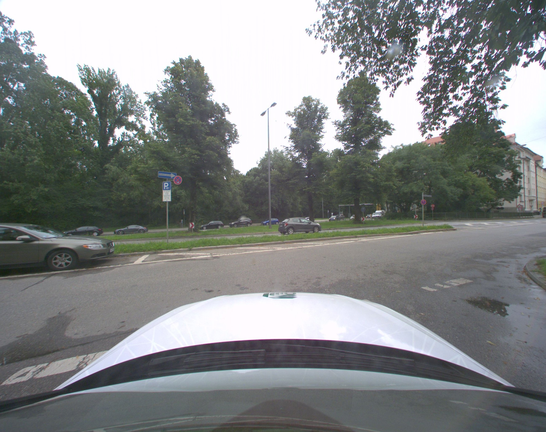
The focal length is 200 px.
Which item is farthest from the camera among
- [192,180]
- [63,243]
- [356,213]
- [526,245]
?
[356,213]

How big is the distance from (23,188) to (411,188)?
57134 mm

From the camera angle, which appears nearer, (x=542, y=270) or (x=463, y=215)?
(x=542, y=270)

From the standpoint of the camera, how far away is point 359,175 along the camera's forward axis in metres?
24.8

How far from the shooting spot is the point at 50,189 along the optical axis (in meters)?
31.3

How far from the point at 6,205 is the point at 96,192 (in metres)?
10.8

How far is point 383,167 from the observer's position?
1124 inches

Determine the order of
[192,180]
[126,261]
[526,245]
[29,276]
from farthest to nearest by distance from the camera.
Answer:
[192,180]
[526,245]
[126,261]
[29,276]

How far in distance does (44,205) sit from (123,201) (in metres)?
10.1

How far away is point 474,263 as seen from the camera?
20.1 feet

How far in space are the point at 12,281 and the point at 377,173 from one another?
29.3 meters

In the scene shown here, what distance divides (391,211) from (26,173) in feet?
200

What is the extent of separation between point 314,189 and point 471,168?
42.2m

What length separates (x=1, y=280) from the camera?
5.24 metres

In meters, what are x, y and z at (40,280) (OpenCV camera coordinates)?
(-6.18, 1.68, 5.36)

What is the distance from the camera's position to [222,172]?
19350 millimetres

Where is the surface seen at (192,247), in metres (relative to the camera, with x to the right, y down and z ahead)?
(-3.92, 1.49, 9.50)

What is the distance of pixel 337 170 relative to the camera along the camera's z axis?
108ft

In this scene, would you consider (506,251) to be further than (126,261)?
Yes

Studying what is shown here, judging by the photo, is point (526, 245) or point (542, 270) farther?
point (526, 245)

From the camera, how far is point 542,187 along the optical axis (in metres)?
72.7

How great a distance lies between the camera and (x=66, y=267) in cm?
632

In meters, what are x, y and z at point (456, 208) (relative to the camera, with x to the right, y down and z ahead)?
(36.80, -1.20, 41.87)
